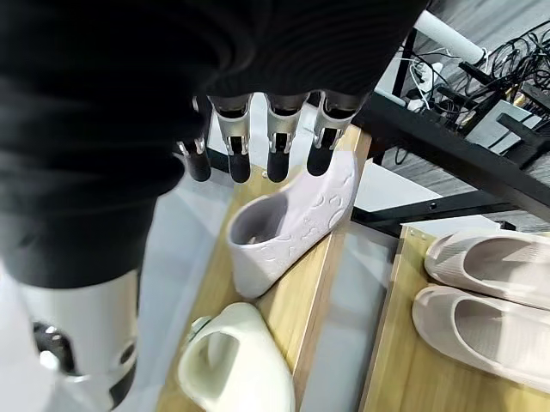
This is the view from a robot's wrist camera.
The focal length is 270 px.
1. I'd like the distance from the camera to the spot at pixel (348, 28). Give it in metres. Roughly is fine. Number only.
0.06
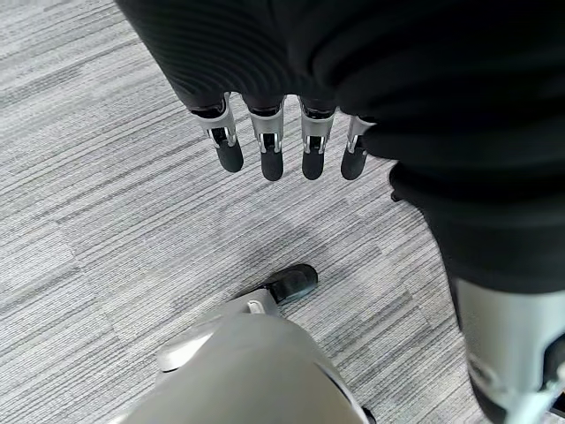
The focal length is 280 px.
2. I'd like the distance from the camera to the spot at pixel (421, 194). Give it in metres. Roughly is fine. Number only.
0.07
